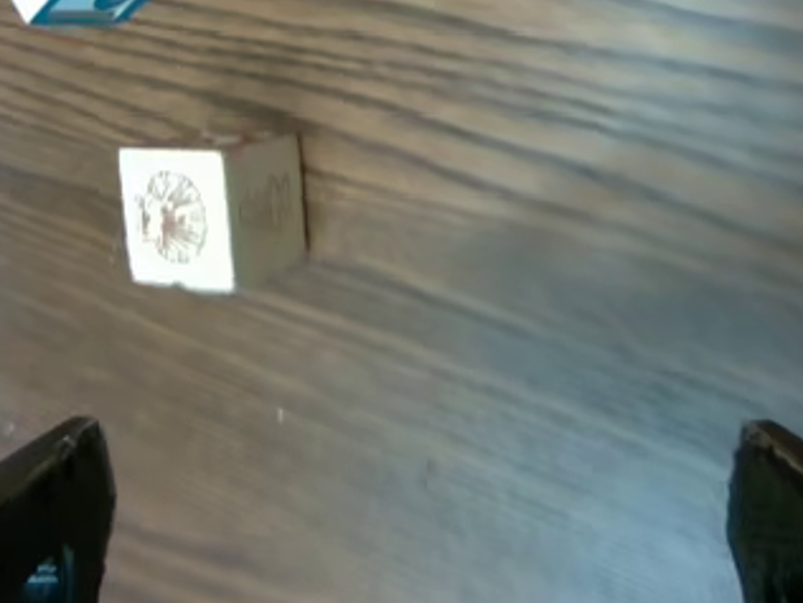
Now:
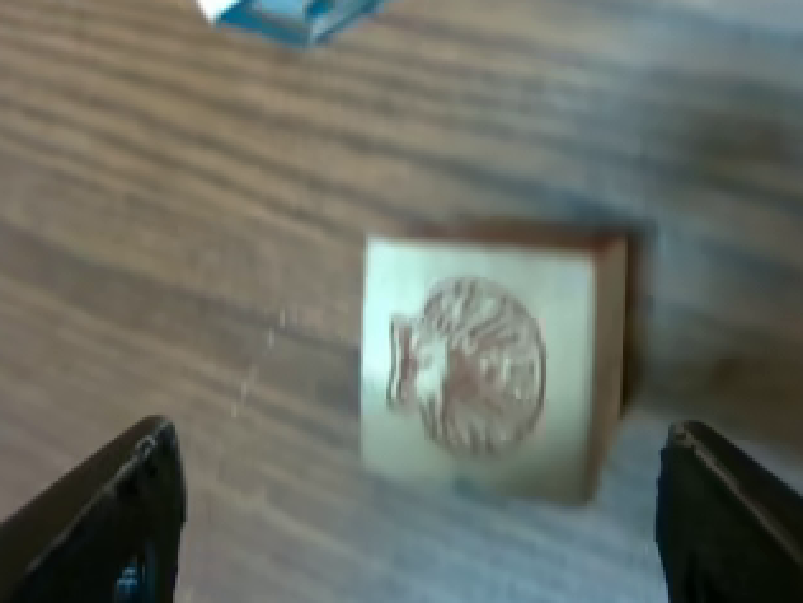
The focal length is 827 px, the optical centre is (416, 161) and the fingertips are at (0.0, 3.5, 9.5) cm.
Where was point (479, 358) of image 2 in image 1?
[175, 212]
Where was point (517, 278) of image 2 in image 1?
[187, 168]
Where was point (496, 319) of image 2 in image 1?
[179, 191]
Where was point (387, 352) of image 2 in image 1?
[135, 212]
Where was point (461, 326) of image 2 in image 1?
[164, 196]
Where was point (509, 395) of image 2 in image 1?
[191, 231]
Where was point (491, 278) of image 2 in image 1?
[175, 169]
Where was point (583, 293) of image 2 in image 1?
[219, 172]
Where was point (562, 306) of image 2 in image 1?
[210, 180]
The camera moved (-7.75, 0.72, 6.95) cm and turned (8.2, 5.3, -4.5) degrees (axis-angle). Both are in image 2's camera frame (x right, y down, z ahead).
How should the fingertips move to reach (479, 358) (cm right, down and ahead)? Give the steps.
Match in image 1: (175, 212)
Lens distortion: small
With the camera's turn undone = (175, 212) rotated by (-8.2, -5.3, 4.5) degrees = (76, 313)
Parallax in x = 76 - 479 = -403 px
Pixels from centre = 76 - 416 = -340 px
Depth = (focal length * move right - pixels from centre * move ahead) / parallax = (827 * (-7.75) - (-340) * 6.95) / (-403) = (-6409.25 - (-2363)) / (-403) = -4046.25 / (-403) = 10.0 cm
Right of the camera = (x - centre x) * depth / focal length = (479 - 416) * 10.0 / 827 = 0.8 cm
Down from the camera = (y - centre y) * depth / focal length = (358 - 161) * 10.0 / 827 = 2.4 cm
Offset = (right, down, depth) - fingertips = (0.8, 2.4, 10.0) - (0.0, 3.5, 9.5) = (0.8, -1.1, 0.5) cm
Between the fingers? maybe
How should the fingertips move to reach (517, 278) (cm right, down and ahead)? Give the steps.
Match in image 1: (187, 168)
Lens distortion: small
With the camera's turn undone = (187, 168) rotated by (-8.2, -5.3, 4.5) degrees = (95, 267)
Parallax in x = 95 - 517 = -422 px
Pixels from centre = 95 - 416 = -321 px
Depth = (focal length * move right - pixels from centre * move ahead) / parallax = (827 * (-7.75) - (-321) * 6.95) / (-422) = (-6409.25 - (-2230.95)) / (-422) = -4178.3 / (-422) = 9.9 cm
Right of the camera = (x - centre x) * depth / focal length = (517 - 416) * 9.9 / 827 = 1.2 cm
Down from the camera = (y - centre y) * depth / focal length = (278 - 161) * 9.9 / 827 = 1.4 cm
Offset = (right, down, depth) - fingertips = (1.2, 1.4, 9.9) - (0.0, 3.5, 9.5) = (1.2, -2.1, 0.4) cm
Between the fingers? maybe
